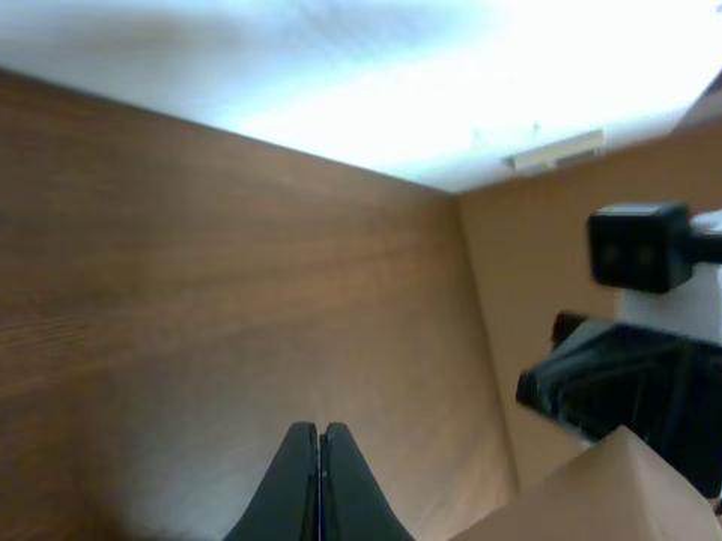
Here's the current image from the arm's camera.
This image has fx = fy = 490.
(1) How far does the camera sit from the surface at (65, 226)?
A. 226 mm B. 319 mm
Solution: A.
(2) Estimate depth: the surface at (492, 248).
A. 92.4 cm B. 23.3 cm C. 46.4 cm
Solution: A.
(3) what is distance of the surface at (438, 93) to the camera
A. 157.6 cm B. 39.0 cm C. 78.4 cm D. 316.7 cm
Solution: B.
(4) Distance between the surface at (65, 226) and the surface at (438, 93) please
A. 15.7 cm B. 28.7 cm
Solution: B.
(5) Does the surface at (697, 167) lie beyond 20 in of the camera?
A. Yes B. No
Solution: A.
